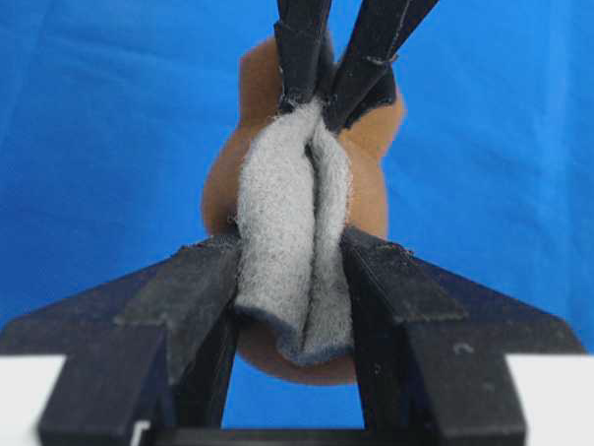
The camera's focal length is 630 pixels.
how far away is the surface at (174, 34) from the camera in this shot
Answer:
12.4 inches
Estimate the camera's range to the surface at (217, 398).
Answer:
5.1 inches
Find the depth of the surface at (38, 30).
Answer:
12.2 inches
